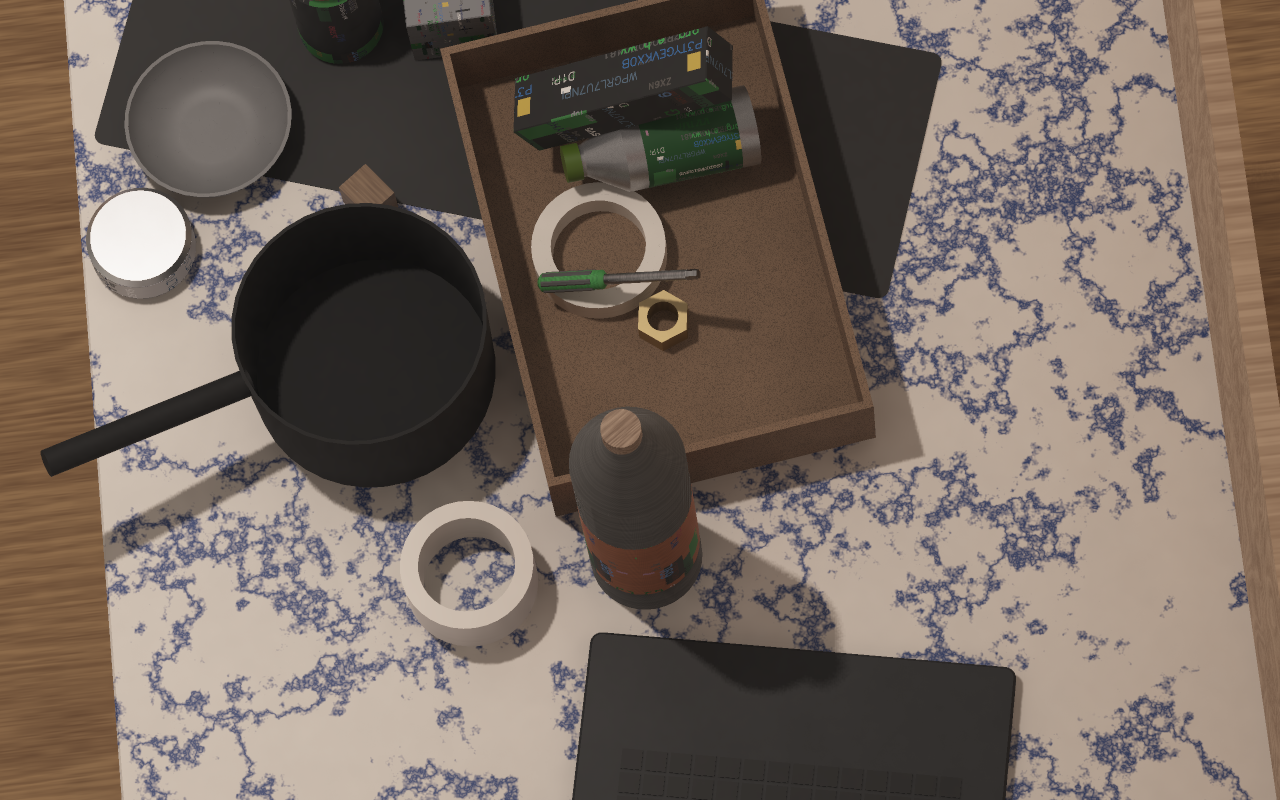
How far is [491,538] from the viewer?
14.649 feet

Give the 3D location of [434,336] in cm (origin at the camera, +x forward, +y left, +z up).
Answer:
(452.5, 16.4, 5.1)

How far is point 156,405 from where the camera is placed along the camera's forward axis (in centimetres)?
439.1

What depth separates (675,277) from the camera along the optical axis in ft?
14.56

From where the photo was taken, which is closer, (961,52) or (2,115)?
(961,52)

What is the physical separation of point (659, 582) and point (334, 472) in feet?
0.92

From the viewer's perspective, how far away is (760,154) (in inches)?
177.36

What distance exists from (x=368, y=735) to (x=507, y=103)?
21.13 inches

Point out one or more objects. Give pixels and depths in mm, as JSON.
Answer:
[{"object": "nut", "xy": [658, 305], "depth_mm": 4507}, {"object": "bowl", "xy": [208, 119], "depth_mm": 4597}]

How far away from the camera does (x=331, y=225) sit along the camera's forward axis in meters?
4.47

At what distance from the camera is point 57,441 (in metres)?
5.53

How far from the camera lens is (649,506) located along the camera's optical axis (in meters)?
4.22

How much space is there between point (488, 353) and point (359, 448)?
0.13m

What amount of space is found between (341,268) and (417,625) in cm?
30.5

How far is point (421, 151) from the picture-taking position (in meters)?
4.58

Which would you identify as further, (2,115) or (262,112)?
(2,115)

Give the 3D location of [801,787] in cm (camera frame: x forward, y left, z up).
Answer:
(437.6, -12.4, -29.9)
